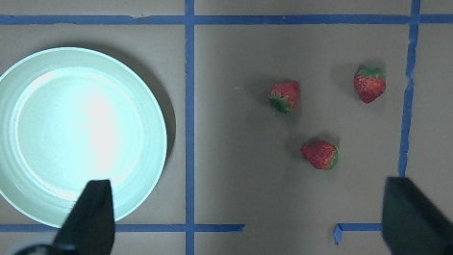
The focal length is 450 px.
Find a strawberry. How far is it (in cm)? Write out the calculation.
Location: (370, 80)
Edge pixels: (369, 68), (369, 102)
Size in pixels = 102 - 68 = 34 px
Real size ~ 3.5 cm
Distance = focal length * real size / size in pixels = 450 * 3.5 / 34 = 46.3 cm
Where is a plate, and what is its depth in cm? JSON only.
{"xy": [68, 117], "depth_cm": 48.6}
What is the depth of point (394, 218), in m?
0.137
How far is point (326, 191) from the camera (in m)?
0.508
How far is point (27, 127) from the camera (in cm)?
48.6
